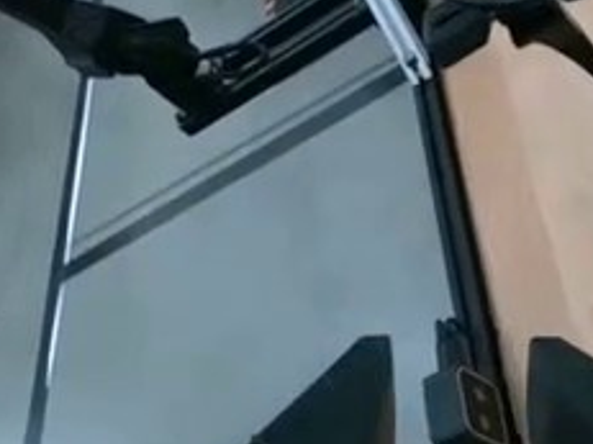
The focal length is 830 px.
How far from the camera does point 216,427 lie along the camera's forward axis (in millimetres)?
1924

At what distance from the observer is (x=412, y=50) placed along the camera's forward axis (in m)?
0.694

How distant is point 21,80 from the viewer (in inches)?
143.89

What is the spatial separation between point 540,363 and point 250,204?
84.84 inches

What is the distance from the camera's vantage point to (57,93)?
335.8 cm

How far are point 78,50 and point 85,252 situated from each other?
76.19 inches

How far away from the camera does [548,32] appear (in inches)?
15.95

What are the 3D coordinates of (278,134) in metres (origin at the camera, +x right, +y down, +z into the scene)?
(-0.043, -0.239, 2.311)

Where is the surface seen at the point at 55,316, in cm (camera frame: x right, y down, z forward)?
(-71.7, 28.7, 259.4)

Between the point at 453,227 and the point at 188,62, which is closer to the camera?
the point at 453,227

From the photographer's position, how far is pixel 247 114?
2.453 metres

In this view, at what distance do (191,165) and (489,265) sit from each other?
2.005 m

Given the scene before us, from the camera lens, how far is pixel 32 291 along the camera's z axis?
275.1cm

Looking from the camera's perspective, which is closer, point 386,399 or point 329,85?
point 386,399

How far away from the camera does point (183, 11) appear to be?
2.965 meters

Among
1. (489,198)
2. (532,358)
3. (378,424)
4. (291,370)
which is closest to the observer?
(378,424)

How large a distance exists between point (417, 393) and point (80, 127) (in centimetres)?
191.9

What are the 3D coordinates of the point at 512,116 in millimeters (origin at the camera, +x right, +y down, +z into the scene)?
(164, -80, 616)

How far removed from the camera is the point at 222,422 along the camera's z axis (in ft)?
6.289

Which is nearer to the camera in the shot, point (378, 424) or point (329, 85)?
point (378, 424)

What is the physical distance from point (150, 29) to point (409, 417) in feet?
3.358

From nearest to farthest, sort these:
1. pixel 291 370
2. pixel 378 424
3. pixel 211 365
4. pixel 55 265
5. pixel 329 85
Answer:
pixel 378 424
pixel 291 370
pixel 211 365
pixel 329 85
pixel 55 265

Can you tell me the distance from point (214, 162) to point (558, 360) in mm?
2378
